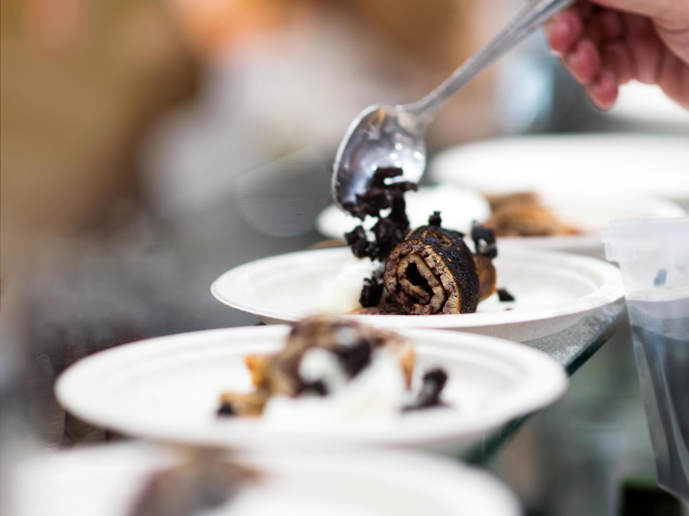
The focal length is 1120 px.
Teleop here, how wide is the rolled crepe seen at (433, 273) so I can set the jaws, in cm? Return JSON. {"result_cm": 4.0}
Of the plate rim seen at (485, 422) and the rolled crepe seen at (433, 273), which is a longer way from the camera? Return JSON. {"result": "rolled crepe"}
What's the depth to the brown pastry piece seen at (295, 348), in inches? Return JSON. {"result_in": 14.2}
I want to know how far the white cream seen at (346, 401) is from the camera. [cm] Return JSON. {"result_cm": 35.1}
